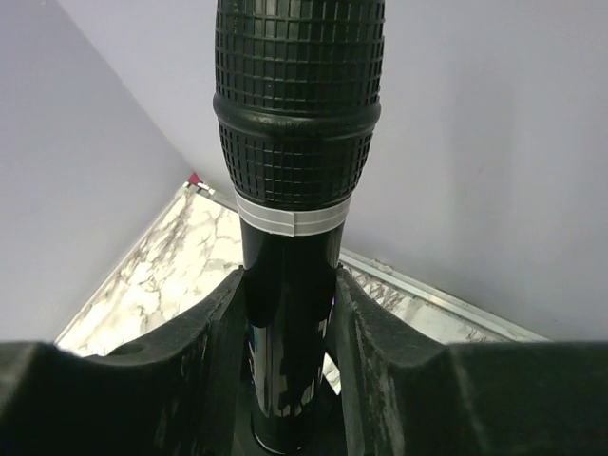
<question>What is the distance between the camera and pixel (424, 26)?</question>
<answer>Depth: 22.2 cm.</answer>
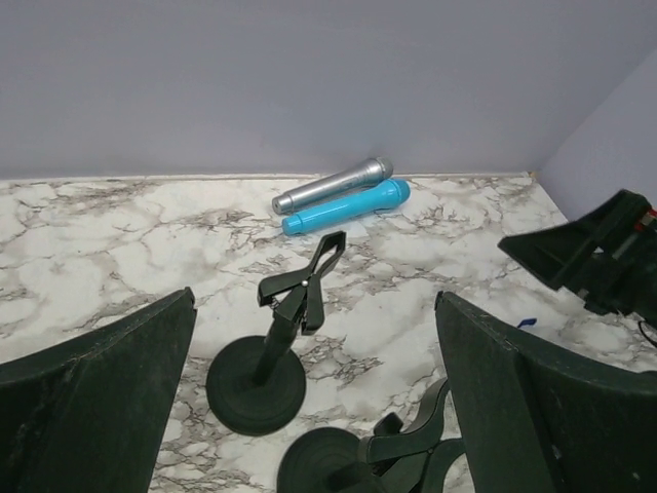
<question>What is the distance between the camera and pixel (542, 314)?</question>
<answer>Depth: 65.6 cm.</answer>
